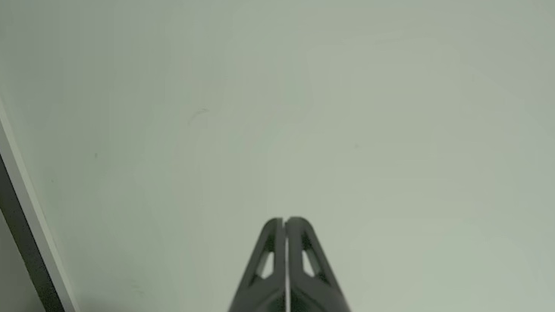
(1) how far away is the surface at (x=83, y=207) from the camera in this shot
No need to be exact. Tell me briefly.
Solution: That's 64 centimetres.
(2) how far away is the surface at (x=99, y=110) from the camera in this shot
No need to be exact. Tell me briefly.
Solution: That's 57 centimetres.
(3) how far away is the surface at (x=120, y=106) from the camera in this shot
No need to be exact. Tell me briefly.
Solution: That's 56 centimetres.
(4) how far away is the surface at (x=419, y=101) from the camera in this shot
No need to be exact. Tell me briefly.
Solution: That's 55 centimetres.
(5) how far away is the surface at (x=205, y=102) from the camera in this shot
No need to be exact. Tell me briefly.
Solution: That's 56 centimetres.
